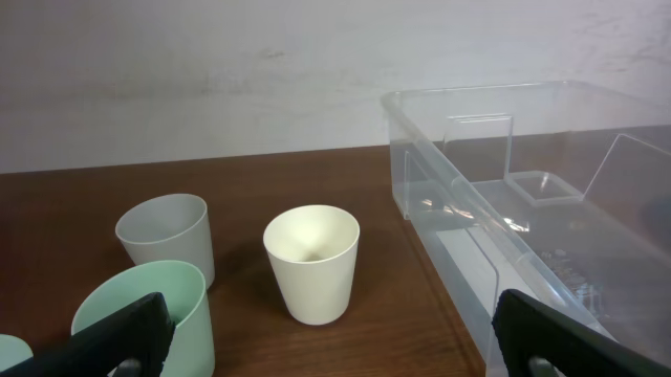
1. Tell me the width of the white cup @ (310, 235) in the real world. (in mm) Leave out the unit.
64
2. What's the distance from my viewpoint to the white cup @ (310, 235) (mm)? Leave out the unit.
315
3. How long is it, the white cup @ (310, 235) (mm)? Leave out the unit.
102
